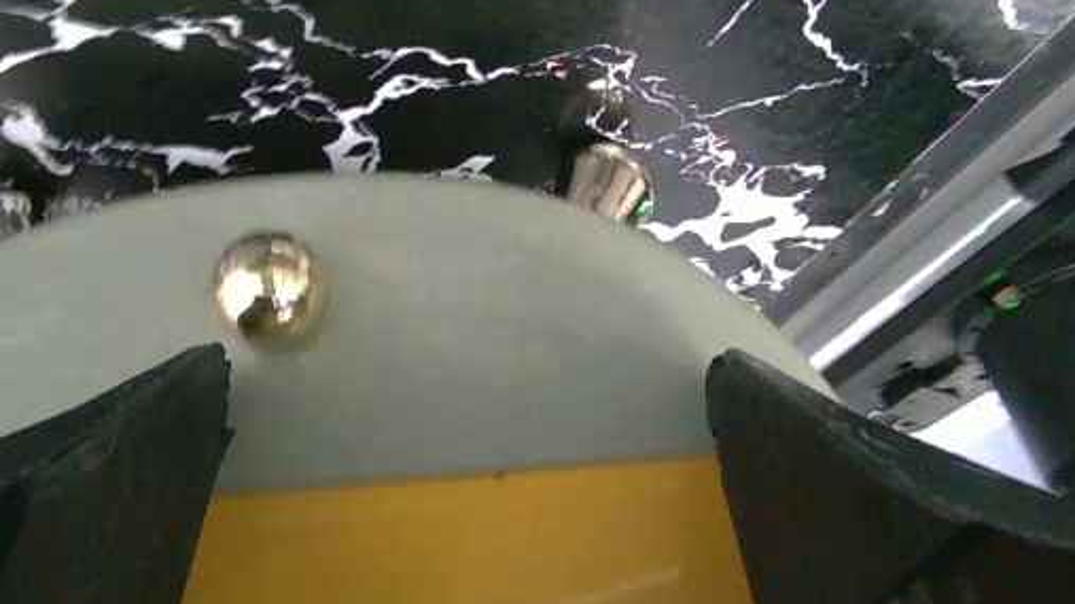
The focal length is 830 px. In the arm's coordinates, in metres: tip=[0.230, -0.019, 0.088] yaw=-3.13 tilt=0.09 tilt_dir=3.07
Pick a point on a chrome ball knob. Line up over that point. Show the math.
Chrome ball knob: at (270, 276)
Going straight down, the gripper lands at: (467, 365)
Error right in the picture: about -0.035 m
Error up in the picture: about 0.008 m
Picture right, in the arm's axes = (cos(yaw), sin(yaw)) = (cos(-3.13), sin(-3.13)) = (-1.000, -0.012)
Picture up, in the arm's axes = (-sin(yaw), cos(yaw)) = (0.012, -1.000)
Move = error right * picture right + error up * picture up = -0.035 * (-1.000, -0.012) + 0.008 * (0.012, -1.000) = (0.035, -0.008) m
New position = tip + move = (0.230, -0.019) + (0.035, -0.008) = (0.265, -0.027) m
Distance to move = sqrt(0.035^2 + (-0.008)^2) = 0.036 m
Lined up to begin with (within 0.02 m)? 0.036 >= 0.02, so no
